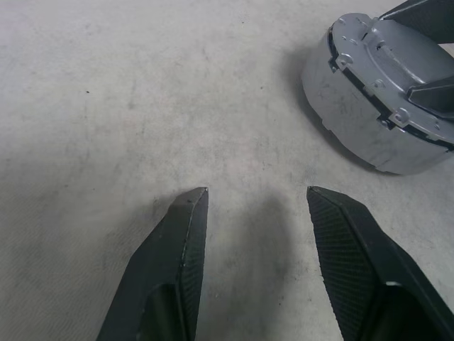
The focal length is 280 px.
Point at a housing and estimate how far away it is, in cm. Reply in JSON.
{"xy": [369, 106], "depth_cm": 11.6}
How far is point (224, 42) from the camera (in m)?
0.162
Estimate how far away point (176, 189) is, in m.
0.107
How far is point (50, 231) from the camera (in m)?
0.088
